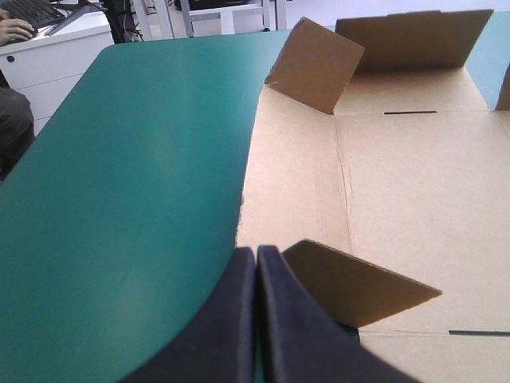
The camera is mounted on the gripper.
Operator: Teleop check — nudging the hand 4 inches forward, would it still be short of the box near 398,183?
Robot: Yes
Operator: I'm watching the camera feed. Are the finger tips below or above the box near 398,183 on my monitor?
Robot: Below
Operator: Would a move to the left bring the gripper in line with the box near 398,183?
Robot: No
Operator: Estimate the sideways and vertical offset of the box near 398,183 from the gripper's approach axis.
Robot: 5.6 inches to the right; 2.9 inches down
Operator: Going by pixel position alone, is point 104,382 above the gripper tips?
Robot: No
